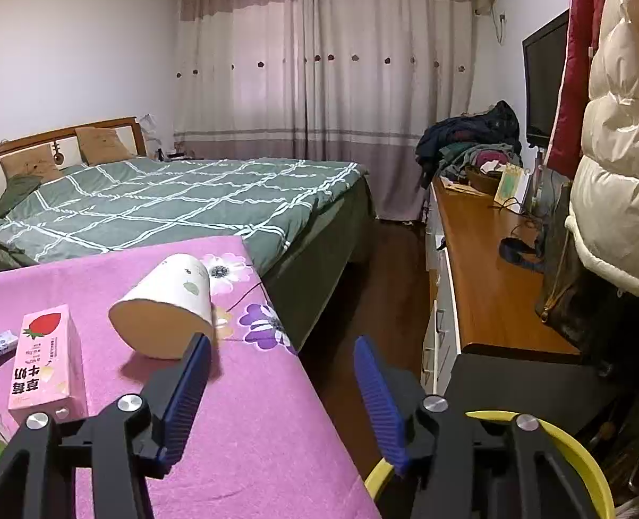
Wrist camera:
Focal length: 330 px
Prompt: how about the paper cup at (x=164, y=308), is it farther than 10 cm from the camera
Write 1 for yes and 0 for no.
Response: 1

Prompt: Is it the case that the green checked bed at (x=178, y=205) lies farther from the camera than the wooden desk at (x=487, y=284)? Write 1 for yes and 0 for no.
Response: 1

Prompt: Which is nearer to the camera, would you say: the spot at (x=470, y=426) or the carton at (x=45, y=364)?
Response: That would be the spot at (x=470, y=426).

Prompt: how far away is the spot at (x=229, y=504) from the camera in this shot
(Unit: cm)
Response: Approximately 13.1 cm.

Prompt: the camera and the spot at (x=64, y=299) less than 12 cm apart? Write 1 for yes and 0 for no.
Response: 0

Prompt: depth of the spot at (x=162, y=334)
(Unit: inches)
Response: 8.6 in.

